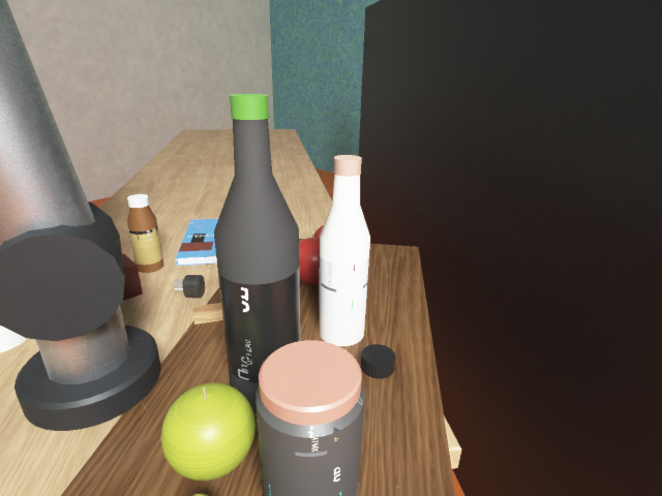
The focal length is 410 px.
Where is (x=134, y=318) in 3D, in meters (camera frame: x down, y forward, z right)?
(0.097, 0.564, -0.269)

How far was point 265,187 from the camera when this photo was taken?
34.2 centimetres

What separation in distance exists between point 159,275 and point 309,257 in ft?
0.855

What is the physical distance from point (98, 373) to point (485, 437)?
0.954m

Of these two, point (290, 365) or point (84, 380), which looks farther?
point (84, 380)

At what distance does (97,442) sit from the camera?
382 millimetres

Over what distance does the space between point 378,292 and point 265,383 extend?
38.7 cm

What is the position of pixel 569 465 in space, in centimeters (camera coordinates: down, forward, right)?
(39.4, 74.3, 43.2)

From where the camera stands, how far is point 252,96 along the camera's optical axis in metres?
0.315

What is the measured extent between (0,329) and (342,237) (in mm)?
420

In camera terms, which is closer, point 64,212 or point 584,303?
point 64,212

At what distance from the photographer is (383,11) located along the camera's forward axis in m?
1.703

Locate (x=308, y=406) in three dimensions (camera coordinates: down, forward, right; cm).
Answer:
(9.8, 25.2, -1.4)

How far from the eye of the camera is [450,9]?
3.652 ft

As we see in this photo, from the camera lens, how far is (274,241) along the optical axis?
34.5cm

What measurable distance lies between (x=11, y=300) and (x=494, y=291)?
90.1cm

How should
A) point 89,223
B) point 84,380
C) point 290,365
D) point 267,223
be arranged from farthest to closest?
point 84,380
point 89,223
point 267,223
point 290,365

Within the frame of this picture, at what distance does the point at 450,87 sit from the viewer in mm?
1135

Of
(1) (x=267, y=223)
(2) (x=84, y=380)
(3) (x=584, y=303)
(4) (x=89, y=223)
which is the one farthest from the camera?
(3) (x=584, y=303)

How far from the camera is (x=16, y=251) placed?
0.319 m

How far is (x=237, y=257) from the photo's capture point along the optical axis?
34.5cm

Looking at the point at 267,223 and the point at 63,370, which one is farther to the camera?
the point at 63,370
